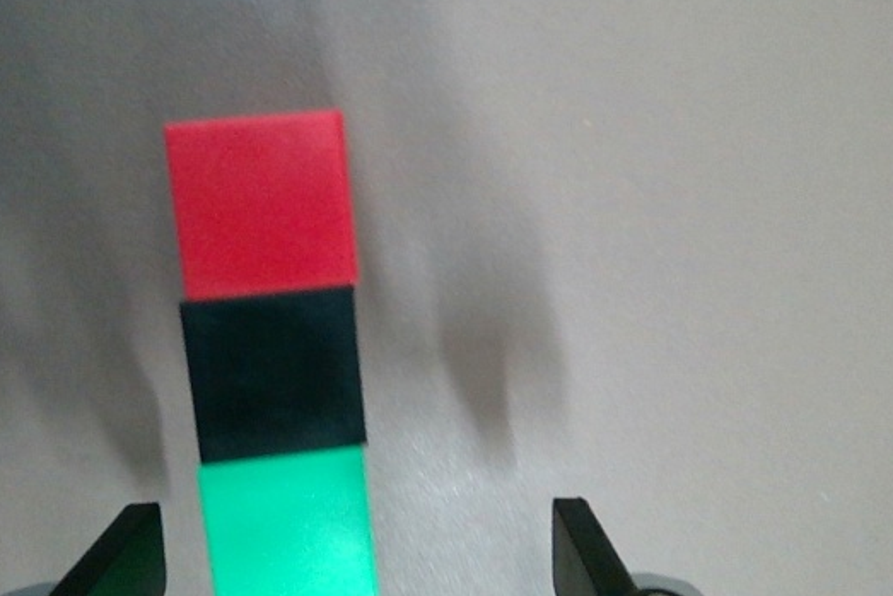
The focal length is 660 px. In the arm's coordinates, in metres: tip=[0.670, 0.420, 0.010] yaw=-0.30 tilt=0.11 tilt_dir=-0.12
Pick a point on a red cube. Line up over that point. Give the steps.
Red cube: pixel (262, 200)
Where the gripper would land: (358, 511)
Gap right in the picture ≈ -0.019 m
Gap up in the picture ≈ 0.077 m
Picture right, in the arm's axes = (cos(yaw), sin(yaw)) = (cos(-0.30), sin(-0.30)) = (0.955, -0.296)
Picture up, in the arm's axes = (-sin(yaw), cos(yaw)) = (0.296, 0.955)
Move = gap right * picture right + gap up * picture up = -0.019 * (0.955, -0.296) + 0.077 * (0.296, 0.955) = (0.005, 0.079) m
Target = tip + move = (0.670, 0.420) + (0.005, 0.079) = (0.675, 0.499) m
Distance to move = sqrt(0.005^2 + 0.079^2) = 0.079 m
Already lined up (within 0.02 m)? 0.079 >= 0.02, so no
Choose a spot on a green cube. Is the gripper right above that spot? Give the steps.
Green cube: pixel (285, 533)
Where the gripper would land: (358, 511)
Gap right in the picture ≈ -0.016 m
Gap up in the picture ≈ 0.009 m (as if seen from straight overhead; perspective puts the point's pixel below the landing spot)
Picture right, in the arm's axes = (cos(yaw), sin(yaw)) = (cos(-0.30), sin(-0.30)) = (0.955, -0.296)
Picture up, in the arm's axes = (-sin(yaw), cos(yaw)) = (0.296, 0.955)
Move = gap right * picture right + gap up * picture up = -0.016 * (0.955, -0.296) + 0.009 * (0.296, 0.955) = (-0.013, 0.013) m
Target = tip + move = (0.670, 0.420) + (-0.013, 0.013) = (0.657, 0.433) m
Distance to move = sqrt((-0.013)^2 + 0.013^2) = 0.018 m
Lined up (within 0.02 m)? 0.018 < 0.02, so yes
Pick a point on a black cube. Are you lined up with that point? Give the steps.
Black cube: pixel (272, 371)
Where the gripper would land: (358, 511)
Gap right in the picture ≈ -0.017 m
Gap up in the picture ≈ 0.043 m
Picture right, in the arm's axes = (cos(yaw), sin(yaw)) = (cos(-0.30), sin(-0.30)) = (0.955, -0.296)
Picture up, in the arm's axes = (-sin(yaw), cos(yaw)) = (0.296, 0.955)
Move = gap right * picture right + gap up * picture up = -0.017 * (0.955, -0.296) + 0.043 * (0.296, 0.955) = (-0.004, 0.046) m
Target = tip + move = (0.670, 0.420) + (-0.004, 0.046) = (0.666, 0.466) m
Distance to move = sqrt((-0.004)^2 + 0.046^2) = 0.046 m
Lined up (within 0.02 m)? 0.046 >= 0.02, so no
